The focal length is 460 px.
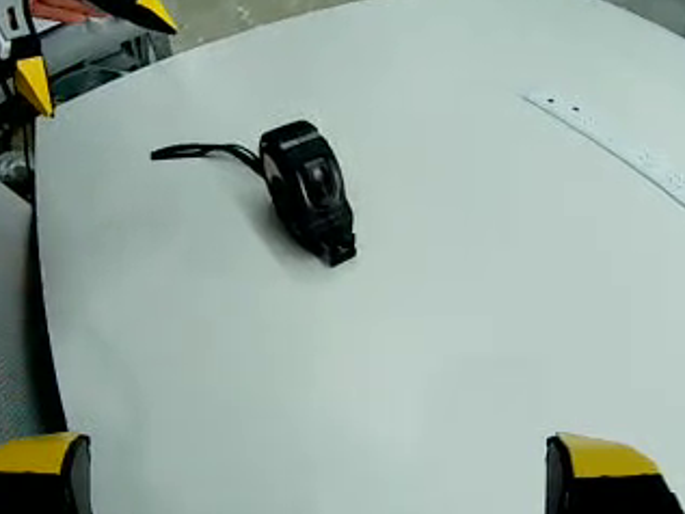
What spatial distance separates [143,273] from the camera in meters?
0.36

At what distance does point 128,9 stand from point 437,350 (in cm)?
33.6

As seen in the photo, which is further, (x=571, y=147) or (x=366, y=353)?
(x=571, y=147)

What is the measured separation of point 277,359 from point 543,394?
0.18 metres

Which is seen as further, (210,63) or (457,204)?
(210,63)

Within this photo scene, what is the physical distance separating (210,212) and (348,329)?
17.7 cm

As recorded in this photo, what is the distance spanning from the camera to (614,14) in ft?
2.44

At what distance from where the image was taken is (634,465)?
92 millimetres

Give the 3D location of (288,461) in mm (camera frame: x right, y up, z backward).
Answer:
(-30, -123, -256)

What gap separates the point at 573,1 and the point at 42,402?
43.63 inches

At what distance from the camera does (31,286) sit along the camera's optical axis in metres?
0.38

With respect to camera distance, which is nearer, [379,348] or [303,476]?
[303,476]

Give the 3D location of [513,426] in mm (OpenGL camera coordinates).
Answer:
(108, -107, -261)

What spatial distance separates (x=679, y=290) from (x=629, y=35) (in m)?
0.61

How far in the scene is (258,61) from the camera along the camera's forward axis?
0.61 meters

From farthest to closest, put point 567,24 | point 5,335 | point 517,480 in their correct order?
point 567,24, point 5,335, point 517,480

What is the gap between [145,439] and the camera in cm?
26.4

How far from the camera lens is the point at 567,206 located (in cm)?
38.2

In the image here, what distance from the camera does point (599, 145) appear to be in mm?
441

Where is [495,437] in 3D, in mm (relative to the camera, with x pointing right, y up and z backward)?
(96, -111, -257)

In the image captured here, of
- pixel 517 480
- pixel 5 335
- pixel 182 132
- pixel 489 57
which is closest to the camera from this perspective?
pixel 517 480

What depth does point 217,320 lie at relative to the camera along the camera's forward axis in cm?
32.6

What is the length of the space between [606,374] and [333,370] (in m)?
0.19
